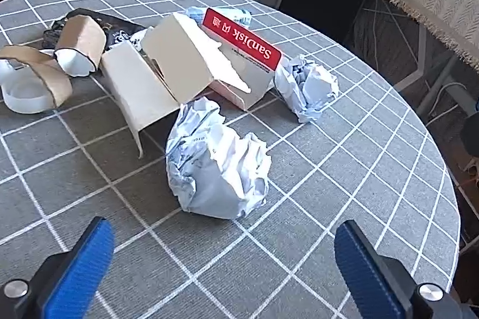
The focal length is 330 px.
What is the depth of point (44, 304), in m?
0.066
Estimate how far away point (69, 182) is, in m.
0.159
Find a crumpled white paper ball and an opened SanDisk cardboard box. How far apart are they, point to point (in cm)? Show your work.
Crumpled white paper ball: pixel (220, 162), depth: about 15.3 cm
Opened SanDisk cardboard box: pixel (193, 62), depth: about 17.9 cm
Gap in the image plane: about 5.4 cm
Depth gap = 17.9 - 15.3 = 2.6 cm
Distance = sqrt(gap in the image plane^2 + depth gap^2) = sqrt(5.4^2 + 2.6^2) = 6.0 cm
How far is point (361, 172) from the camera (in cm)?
23.3
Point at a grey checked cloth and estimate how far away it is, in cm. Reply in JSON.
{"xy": [203, 295], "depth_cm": 13.6}
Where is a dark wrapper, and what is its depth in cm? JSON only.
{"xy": [115, 28], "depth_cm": 25.4}
